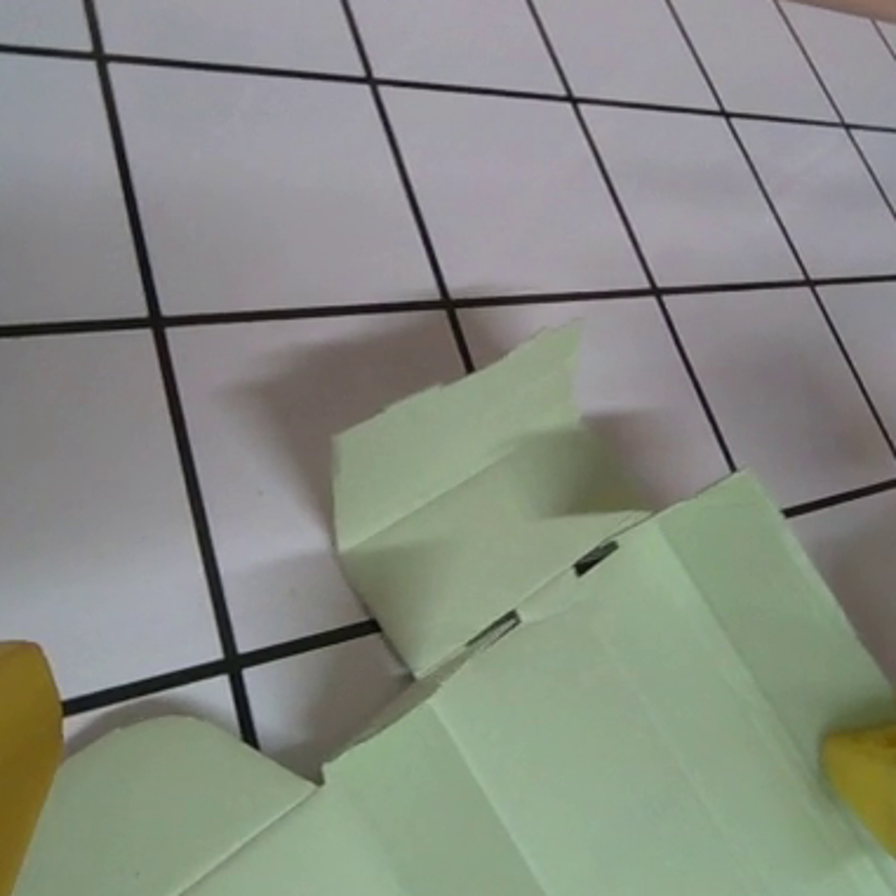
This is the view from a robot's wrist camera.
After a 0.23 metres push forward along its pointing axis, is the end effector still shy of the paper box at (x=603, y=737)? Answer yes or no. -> No.
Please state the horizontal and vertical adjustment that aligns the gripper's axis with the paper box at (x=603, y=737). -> 2.8 centimetres to the right, 15.3 centimetres down.
